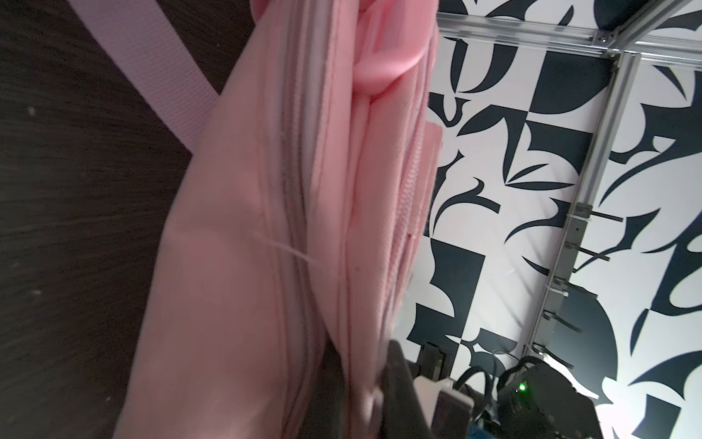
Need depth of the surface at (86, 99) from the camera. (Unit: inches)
4.5 inches.

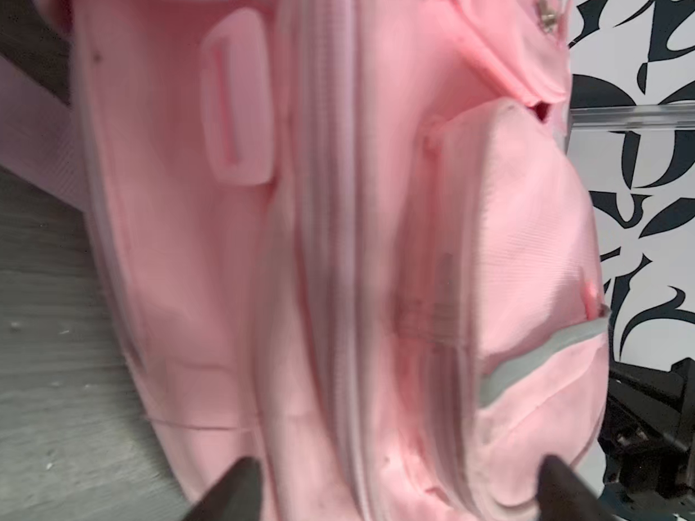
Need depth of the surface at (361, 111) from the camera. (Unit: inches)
3.6 inches.

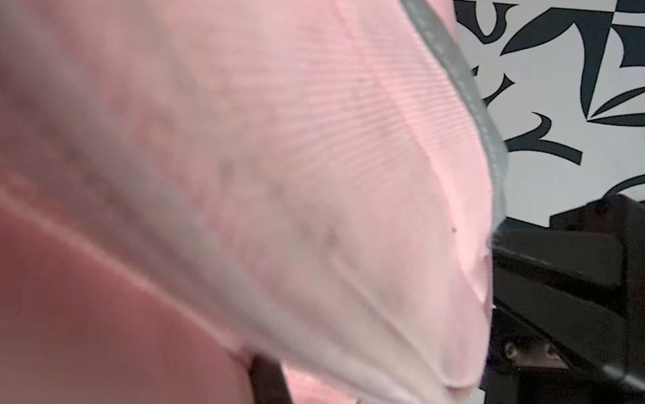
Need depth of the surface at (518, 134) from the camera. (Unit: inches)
31.9 inches.

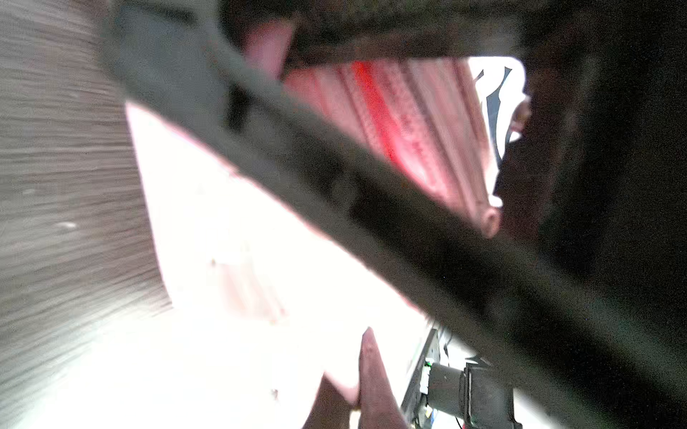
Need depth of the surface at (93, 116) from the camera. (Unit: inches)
4.0 inches.

